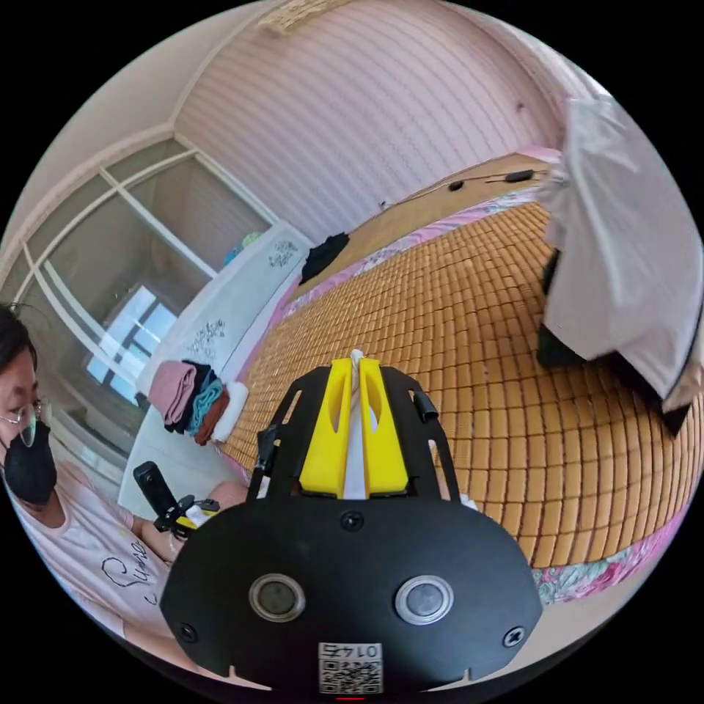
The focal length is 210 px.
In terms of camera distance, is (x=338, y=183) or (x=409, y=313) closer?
(x=409, y=313)

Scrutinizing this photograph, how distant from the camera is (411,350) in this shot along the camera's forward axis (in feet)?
1.228

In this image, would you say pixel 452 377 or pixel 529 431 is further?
pixel 452 377

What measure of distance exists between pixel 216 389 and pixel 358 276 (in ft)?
2.295

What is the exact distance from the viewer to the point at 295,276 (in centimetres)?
150.6

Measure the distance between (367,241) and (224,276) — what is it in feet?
3.122

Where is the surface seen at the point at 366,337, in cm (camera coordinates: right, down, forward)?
(3.0, -5.4, 49.4)

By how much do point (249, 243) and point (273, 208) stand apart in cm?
42.3

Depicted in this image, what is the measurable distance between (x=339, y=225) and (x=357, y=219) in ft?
0.569

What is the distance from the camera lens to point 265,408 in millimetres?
618

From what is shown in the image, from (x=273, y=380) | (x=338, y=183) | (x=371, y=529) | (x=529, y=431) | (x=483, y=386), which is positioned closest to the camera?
(x=371, y=529)

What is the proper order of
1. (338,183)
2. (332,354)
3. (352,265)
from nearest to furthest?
(332,354)
(352,265)
(338,183)

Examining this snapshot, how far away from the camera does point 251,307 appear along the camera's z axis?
124.4 cm

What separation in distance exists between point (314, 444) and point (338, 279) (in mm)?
924

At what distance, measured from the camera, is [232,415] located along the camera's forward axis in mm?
704

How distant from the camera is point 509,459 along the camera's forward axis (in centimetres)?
17.2

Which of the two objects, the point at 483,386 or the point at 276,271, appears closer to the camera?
the point at 483,386

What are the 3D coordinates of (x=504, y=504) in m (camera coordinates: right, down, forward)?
(0.157, 0.150, 0.148)

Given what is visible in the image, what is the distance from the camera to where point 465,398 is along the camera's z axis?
251 mm

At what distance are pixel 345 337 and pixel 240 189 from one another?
197.2 centimetres

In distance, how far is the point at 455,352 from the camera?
0.999 feet

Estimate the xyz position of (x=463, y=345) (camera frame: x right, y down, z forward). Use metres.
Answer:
(0.173, -0.023, 0.300)

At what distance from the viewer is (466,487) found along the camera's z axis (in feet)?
0.609
